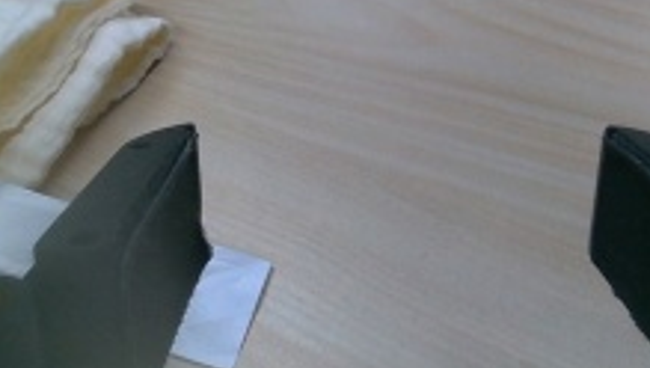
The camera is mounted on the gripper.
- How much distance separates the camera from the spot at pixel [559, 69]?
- 188 millimeters or so.
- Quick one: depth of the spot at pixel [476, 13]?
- Close to 207 millimeters.
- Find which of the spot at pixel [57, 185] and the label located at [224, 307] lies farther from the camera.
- The spot at pixel [57, 185] is further.
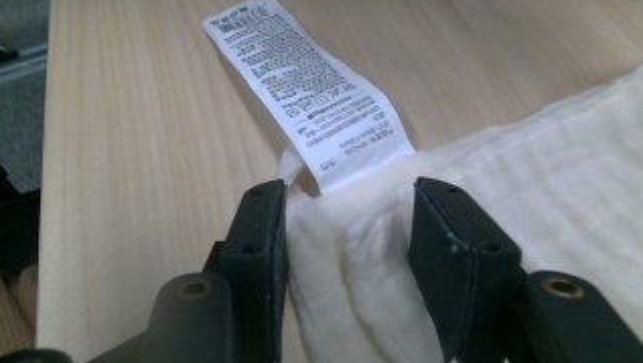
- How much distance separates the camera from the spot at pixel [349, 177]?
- 125 millimeters or so.
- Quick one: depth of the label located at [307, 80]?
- Close to 142 millimeters.
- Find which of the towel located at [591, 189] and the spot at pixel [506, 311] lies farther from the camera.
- The towel located at [591, 189] is further.
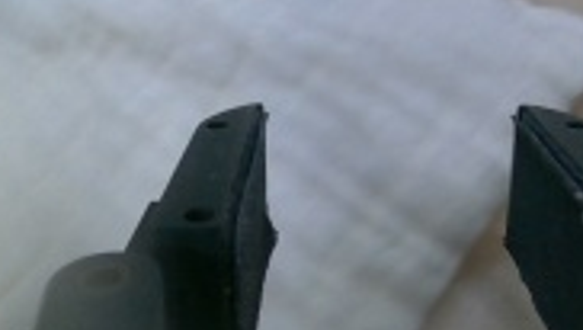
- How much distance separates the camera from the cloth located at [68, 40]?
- 168 millimeters or so.
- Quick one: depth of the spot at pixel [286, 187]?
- Close to 142 millimeters.
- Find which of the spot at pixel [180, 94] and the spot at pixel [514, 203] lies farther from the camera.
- The spot at pixel [180, 94] is further.
